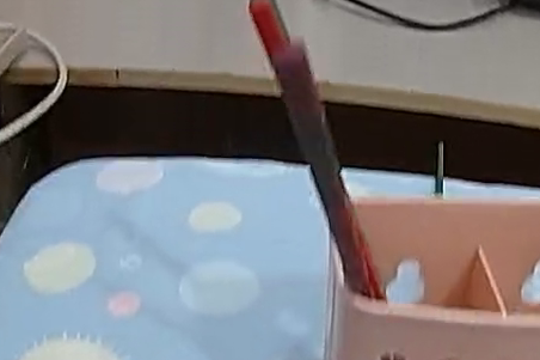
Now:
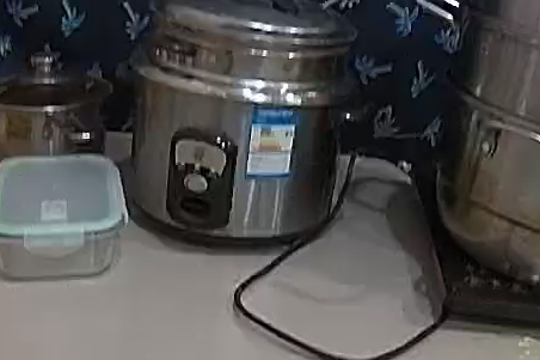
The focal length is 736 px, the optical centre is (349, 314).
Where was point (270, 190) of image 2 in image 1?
out of view
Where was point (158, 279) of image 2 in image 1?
out of view
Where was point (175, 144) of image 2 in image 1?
out of view
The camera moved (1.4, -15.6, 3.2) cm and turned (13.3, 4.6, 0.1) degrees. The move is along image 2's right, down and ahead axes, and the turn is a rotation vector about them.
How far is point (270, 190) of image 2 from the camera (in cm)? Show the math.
Same point in image 1: out of view, so can't triangulate
Depth ≈ 77.4 cm
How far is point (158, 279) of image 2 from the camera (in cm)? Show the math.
Same point in image 1: out of view, so can't triangulate
Depth ≈ 74.2 cm
